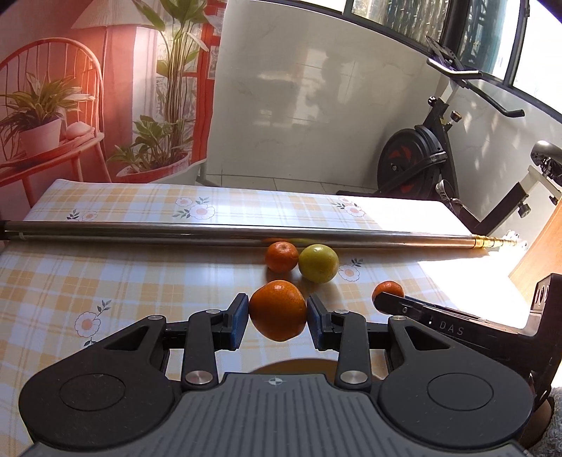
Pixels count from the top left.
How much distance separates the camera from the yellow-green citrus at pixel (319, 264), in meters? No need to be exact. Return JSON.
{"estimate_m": 0.30}
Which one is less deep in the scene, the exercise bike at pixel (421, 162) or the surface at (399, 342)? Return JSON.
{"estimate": "surface at (399, 342)"}
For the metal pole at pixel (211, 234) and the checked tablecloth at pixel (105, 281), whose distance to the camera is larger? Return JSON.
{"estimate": "metal pole"}
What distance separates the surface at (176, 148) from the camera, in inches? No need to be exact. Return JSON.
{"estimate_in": 38}
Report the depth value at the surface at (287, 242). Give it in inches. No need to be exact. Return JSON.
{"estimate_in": 13}
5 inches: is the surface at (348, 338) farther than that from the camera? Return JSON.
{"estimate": false}
